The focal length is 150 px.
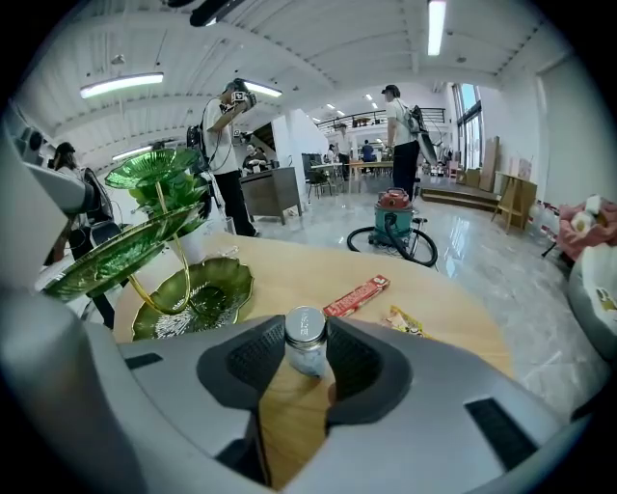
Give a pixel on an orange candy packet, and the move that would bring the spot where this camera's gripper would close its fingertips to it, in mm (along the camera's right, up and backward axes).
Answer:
[407,321], offset (123, -35, -32)

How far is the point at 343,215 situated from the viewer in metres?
2.044

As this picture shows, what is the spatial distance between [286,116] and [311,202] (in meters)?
3.011

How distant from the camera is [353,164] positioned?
282.4 centimetres

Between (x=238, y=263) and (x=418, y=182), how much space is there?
14.305 ft

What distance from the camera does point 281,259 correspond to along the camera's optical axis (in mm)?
348

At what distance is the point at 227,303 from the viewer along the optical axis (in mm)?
215

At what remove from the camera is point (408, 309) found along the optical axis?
0.579 feet

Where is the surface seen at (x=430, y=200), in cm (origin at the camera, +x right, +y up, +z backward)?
(239.3, 89.1, -226.6)

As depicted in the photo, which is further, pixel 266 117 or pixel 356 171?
pixel 266 117

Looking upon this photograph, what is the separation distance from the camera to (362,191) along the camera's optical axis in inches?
136.75

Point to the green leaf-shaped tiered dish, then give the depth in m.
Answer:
[194, 294], 0.243 m

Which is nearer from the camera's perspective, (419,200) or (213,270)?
(213,270)

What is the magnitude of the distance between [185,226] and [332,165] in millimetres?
3759

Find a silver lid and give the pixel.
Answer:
[307,341]

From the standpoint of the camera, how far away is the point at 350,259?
1.009 ft

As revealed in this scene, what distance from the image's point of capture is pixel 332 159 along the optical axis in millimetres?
3661

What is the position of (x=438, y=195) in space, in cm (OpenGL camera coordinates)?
(261.5, 101.3, -224.4)

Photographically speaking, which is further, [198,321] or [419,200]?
[419,200]

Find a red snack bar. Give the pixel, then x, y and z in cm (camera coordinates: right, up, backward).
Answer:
(357,296), at (7.4, -7.5, -20.4)
